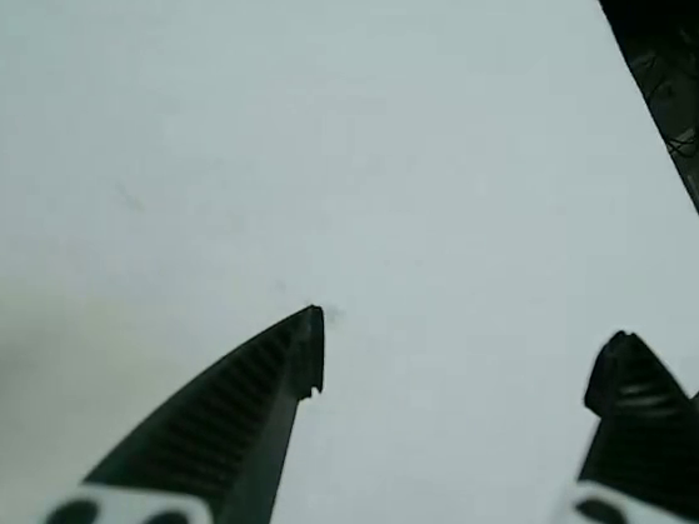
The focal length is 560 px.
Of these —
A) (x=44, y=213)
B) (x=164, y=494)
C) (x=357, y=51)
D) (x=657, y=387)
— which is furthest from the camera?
(x=357, y=51)

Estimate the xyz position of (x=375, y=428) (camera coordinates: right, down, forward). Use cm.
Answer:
(1.1, 7.2, 24.5)

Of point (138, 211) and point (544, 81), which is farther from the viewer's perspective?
point (544, 81)

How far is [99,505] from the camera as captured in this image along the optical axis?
75mm

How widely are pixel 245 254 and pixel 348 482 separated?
0.104 meters

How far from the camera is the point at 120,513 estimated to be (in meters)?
0.074

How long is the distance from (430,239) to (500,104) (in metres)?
0.090

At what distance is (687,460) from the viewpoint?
0.280 feet

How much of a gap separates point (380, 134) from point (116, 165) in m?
0.119

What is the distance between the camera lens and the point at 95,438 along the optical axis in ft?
0.672

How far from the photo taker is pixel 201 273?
0.229m

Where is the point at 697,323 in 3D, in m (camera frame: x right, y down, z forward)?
(0.204, 0.036, 0.329)

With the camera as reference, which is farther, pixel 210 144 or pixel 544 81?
pixel 544 81

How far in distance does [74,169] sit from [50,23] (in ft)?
0.199

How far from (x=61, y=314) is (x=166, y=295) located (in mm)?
37

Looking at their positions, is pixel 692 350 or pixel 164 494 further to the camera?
pixel 692 350

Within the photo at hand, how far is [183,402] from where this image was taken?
0.325 feet

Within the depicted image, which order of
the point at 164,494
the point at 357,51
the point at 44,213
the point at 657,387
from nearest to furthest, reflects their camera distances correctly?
the point at 164,494 < the point at 657,387 < the point at 44,213 < the point at 357,51

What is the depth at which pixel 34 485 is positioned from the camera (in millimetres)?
196

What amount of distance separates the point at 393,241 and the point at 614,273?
0.135m

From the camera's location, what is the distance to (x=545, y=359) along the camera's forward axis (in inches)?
11.19

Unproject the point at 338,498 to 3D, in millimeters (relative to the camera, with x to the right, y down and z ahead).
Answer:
(-5, 97, 234)

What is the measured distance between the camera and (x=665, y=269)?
1.069 feet
